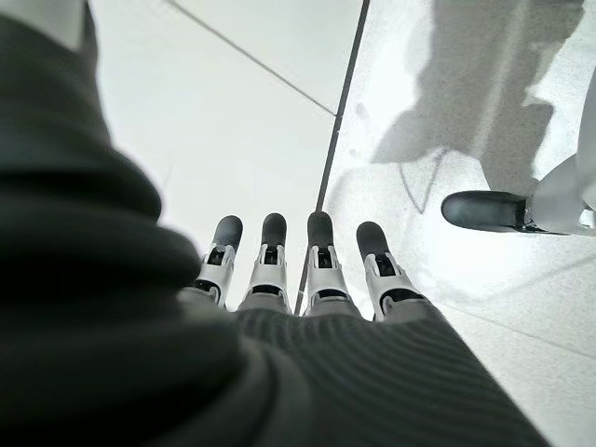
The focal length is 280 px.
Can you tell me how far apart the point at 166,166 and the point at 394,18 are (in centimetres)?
53.0

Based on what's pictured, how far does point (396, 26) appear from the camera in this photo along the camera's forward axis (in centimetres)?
52.5

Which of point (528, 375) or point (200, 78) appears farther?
point (528, 375)

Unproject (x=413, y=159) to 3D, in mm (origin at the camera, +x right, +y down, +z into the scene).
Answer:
(265, -125, 525)

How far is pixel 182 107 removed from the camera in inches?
11.82

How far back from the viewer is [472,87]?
1.553 ft

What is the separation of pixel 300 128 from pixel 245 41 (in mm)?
153

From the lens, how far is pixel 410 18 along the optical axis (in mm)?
513

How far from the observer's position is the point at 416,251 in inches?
20.97

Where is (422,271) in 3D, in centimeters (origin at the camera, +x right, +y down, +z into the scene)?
(28.5, 8.8, 53.1)

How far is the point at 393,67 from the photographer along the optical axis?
20.92 inches

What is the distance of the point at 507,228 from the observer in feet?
1.425

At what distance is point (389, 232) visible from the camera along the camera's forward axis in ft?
1.816

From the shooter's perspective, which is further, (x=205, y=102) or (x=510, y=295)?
(x=510, y=295)

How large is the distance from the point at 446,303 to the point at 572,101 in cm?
37.9

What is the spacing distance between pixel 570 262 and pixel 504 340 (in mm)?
165

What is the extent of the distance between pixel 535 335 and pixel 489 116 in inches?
14.80

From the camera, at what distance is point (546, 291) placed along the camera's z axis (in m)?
0.443

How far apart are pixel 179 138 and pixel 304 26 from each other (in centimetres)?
25.0

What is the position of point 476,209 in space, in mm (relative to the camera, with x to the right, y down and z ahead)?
(334, -27, 455)

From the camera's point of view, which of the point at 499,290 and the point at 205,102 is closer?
the point at 205,102
